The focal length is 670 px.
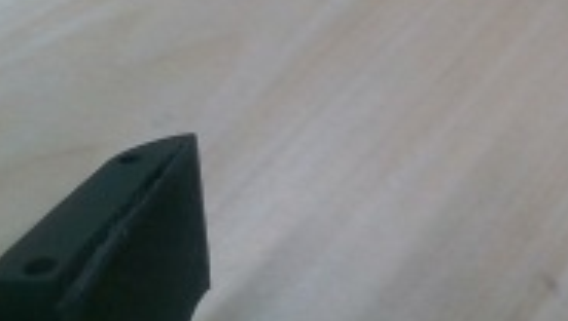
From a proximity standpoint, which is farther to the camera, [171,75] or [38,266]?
[171,75]

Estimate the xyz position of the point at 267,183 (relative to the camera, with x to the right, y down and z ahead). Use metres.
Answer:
(-0.003, 0.005, 0.141)

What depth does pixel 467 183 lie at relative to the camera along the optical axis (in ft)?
0.466

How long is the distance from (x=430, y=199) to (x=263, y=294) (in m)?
0.040

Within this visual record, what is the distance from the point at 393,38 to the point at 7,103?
0.283 ft

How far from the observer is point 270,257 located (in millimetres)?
132

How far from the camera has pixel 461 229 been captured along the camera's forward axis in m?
0.136

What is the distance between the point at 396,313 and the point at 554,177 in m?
0.049

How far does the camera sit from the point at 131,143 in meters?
0.144

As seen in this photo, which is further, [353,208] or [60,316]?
[353,208]

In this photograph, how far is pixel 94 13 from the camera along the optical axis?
0.531ft

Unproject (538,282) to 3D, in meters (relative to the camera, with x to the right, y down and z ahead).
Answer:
(0.052, 0.025, 0.131)

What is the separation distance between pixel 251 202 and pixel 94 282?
70 millimetres

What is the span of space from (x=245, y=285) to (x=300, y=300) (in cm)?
1.1

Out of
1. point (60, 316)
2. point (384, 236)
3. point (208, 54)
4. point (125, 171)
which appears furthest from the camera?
point (208, 54)

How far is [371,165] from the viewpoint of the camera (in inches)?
5.66

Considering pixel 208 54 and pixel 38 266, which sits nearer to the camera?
pixel 38 266

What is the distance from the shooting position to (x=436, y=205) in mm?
139

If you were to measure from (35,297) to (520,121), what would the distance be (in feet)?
0.384

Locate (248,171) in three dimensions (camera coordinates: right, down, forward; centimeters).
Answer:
(-0.7, 0.2, 14.2)

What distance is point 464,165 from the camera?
5.69 inches

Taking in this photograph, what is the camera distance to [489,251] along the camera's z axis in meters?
0.134

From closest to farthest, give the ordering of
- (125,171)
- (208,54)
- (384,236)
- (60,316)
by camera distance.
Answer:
1. (60,316)
2. (125,171)
3. (384,236)
4. (208,54)
